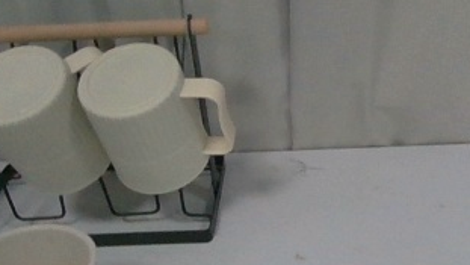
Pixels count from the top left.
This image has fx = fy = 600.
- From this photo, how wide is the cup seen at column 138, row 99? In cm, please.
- I'd estimate 9.5cm.
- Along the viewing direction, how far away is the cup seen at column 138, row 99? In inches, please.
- 16.5in from the camera.
